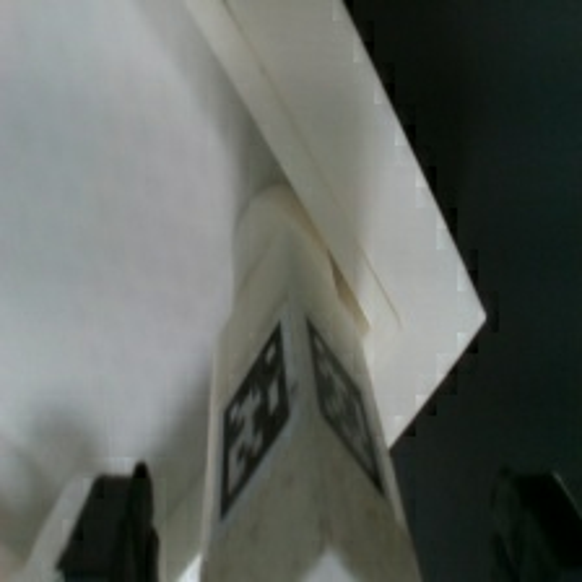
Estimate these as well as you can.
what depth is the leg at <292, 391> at In this image, the depth of the leg at <292, 391> is roughly 3.1 in.
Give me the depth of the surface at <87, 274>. The surface at <87, 274> lies at roughly 5.6 in from the camera.
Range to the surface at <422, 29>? The depth of the surface at <422, 29> is 5.3 in.
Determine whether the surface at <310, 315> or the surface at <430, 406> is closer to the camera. Checking the surface at <310, 315> against the surface at <430, 406>, the one with less depth is the surface at <310, 315>.
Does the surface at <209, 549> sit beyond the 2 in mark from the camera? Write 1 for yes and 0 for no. 1
